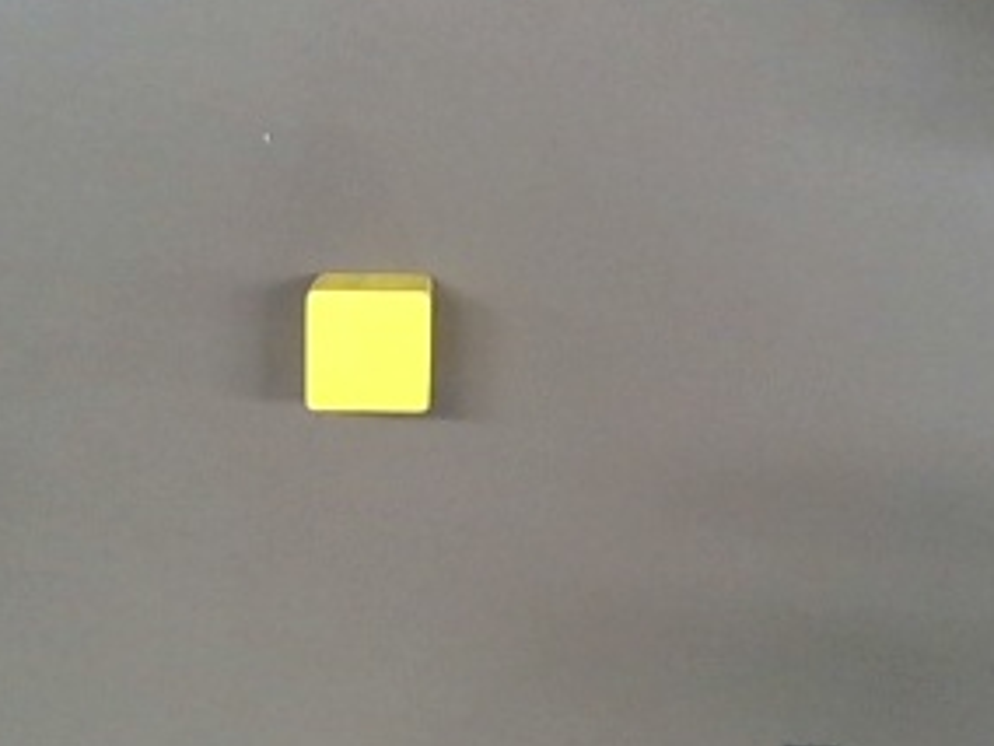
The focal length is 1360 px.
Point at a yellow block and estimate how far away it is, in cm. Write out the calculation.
Location: (369, 316)
Opposite edges: (369, 274), (369, 411)
Size in the image = 411 - 274 = 137 px
Physical size ≈ 5.5 cm
Distance = focal length · physical size / size in the image = 1360 · 5.5 / 137 = 54.6 cm
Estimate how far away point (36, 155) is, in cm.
57.2
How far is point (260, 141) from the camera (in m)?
0.573
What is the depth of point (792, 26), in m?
0.569
